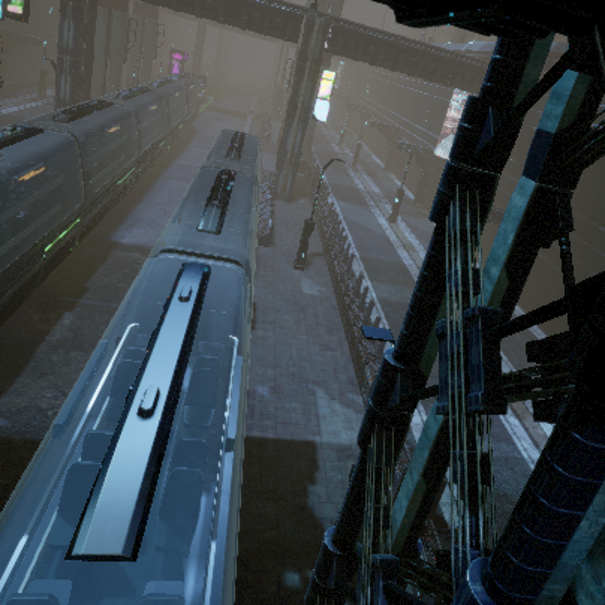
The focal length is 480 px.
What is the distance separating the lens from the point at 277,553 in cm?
1096

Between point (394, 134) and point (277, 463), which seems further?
point (394, 134)

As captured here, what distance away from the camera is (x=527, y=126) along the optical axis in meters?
25.9

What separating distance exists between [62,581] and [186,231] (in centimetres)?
930

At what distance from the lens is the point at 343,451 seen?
13773 millimetres

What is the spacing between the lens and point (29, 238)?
16.8 metres

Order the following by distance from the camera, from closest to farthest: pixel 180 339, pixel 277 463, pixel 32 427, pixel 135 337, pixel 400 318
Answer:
pixel 180 339 < pixel 135 337 < pixel 277 463 < pixel 32 427 < pixel 400 318

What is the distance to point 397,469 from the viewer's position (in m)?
12.5

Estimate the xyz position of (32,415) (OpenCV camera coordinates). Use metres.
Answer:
(-7.19, 2.90, 14.33)

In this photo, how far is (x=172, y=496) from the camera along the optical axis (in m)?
6.90

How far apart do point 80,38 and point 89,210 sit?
15.7m

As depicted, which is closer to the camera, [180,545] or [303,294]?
[180,545]

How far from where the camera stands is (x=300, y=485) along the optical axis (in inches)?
493

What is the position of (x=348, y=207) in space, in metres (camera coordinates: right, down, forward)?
(3.50, -7.22, 35.00)

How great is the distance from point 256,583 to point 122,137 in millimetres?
22580

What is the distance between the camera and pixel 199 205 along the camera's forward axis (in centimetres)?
1606

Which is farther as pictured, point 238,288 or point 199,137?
point 199,137

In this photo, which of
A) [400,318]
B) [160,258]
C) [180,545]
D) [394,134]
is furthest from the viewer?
[394,134]

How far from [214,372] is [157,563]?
2838 millimetres

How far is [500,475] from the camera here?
14110mm

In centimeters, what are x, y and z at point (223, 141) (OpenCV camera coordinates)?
(-419, -883, 2559)

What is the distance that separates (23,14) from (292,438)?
70.7 feet

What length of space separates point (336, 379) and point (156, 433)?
10.9 m
